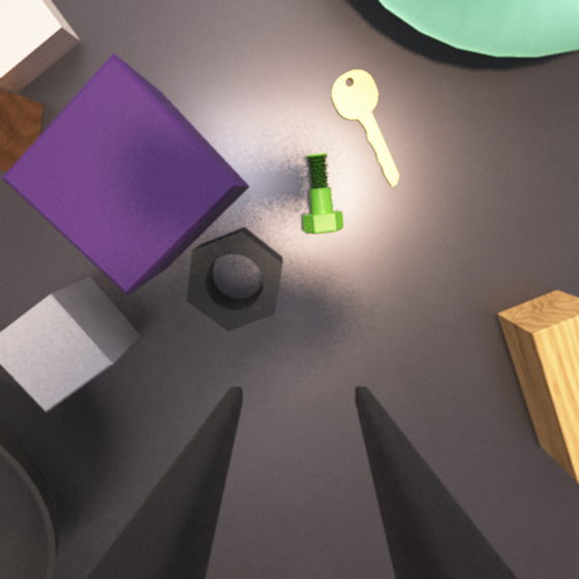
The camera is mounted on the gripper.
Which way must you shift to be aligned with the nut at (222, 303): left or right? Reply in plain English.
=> To bring the tool in line with the nut at (222, 303), nudge it left.
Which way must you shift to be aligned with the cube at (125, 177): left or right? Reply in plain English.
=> To bring the tool in line with the cube at (125, 177), nudge it left.
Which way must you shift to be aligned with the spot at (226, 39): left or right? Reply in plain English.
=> To bring the tool in line with the spot at (226, 39), nudge it left.
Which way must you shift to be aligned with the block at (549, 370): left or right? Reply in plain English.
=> To bring the tool in line with the block at (549, 370), nudge it right.
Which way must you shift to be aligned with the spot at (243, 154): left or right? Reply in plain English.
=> To bring the tool in line with the spot at (243, 154), nudge it left.
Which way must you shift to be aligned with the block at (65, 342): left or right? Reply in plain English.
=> To bring the tool in line with the block at (65, 342), nudge it left.
